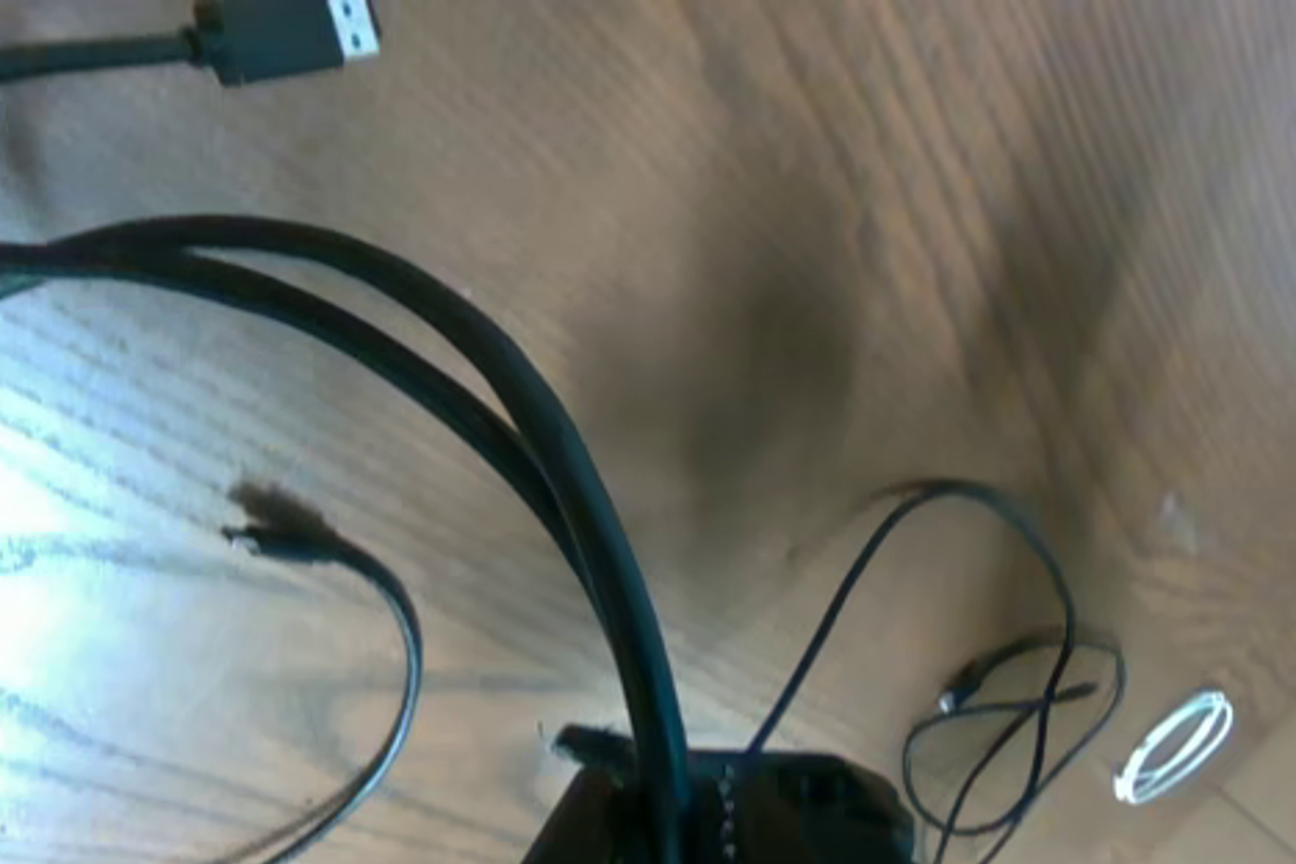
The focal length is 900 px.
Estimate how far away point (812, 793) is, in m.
0.21
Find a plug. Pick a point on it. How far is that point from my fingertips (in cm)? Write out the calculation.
Where the fingertips would meet: pixel (664, 819), depth ≈ 9.5 cm
Plug: pixel (264, 40), depth ≈ 18.5 cm
Ahead = object depth - fingertip depth = 18.5 - 9.5 = 9.0 cm
Right of the fingertips ≈ -8.4 cm
Down from the fingertips ≈ -12.9 cm
Straight-line distance = sqrt(ahead^2 + right^2 + down^2) = sqrt(9.0^2 + (-8.4)^2 + (-12.9)^2) = 17.8 cm
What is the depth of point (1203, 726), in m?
0.77
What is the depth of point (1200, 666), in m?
0.68
